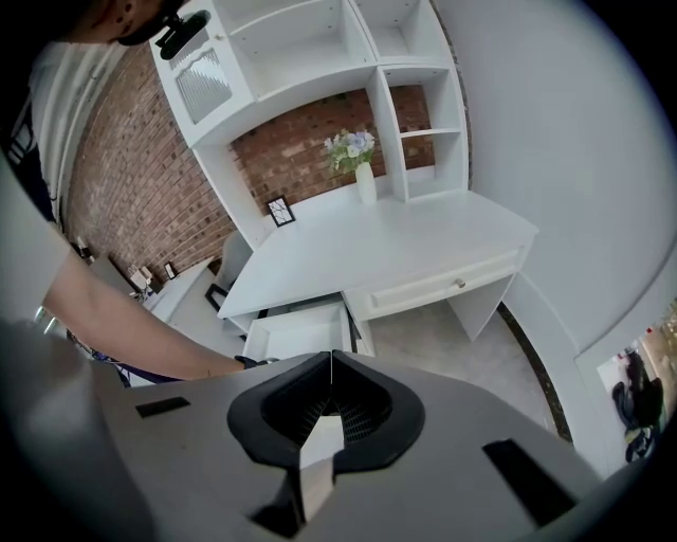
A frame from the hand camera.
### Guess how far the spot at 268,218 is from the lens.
80.9 centimetres

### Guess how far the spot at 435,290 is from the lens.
39.1 centimetres

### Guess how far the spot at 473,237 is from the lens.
34.1 centimetres

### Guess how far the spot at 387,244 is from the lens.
42.5 centimetres

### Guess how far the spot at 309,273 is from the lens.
43.2 centimetres

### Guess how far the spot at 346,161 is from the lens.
50.9 centimetres

